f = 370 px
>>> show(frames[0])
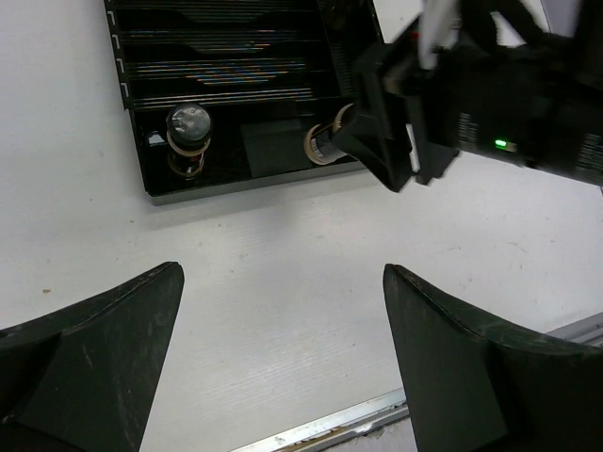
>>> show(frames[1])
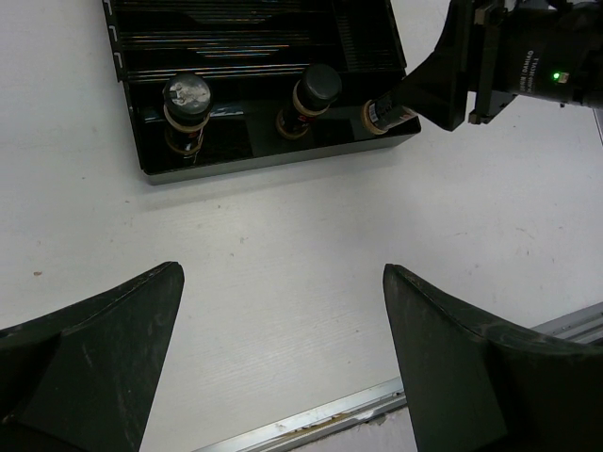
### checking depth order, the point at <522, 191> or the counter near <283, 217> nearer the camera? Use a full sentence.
The nearer to the camera, of the point at <522, 191> and the counter near <283, 217>, is the counter near <283, 217>.

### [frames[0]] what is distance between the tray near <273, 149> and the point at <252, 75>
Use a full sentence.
Taking depth into account, the tray near <273, 149> and the point at <252, 75> are 9.3 cm apart.

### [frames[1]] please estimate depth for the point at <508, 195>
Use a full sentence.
The depth at the point at <508, 195> is 54.7 cm.

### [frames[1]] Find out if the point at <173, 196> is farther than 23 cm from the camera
Yes

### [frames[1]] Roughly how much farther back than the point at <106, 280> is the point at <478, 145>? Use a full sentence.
The extra depth of the point at <478, 145> over the point at <106, 280> is 17.3 cm.

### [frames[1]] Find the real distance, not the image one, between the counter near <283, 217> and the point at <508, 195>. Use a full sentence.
The direct distance between the counter near <283, 217> and the point at <508, 195> works out to 35.2 cm.

